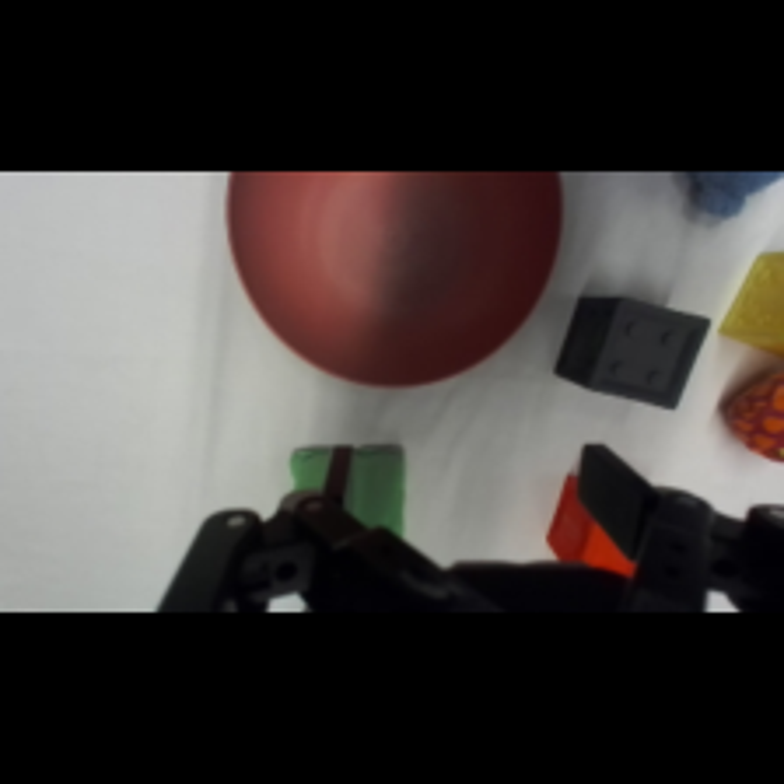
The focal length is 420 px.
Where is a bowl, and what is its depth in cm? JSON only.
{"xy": [397, 271], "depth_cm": 28.1}
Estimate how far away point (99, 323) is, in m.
0.291
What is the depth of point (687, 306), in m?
0.287
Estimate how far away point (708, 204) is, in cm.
25.7
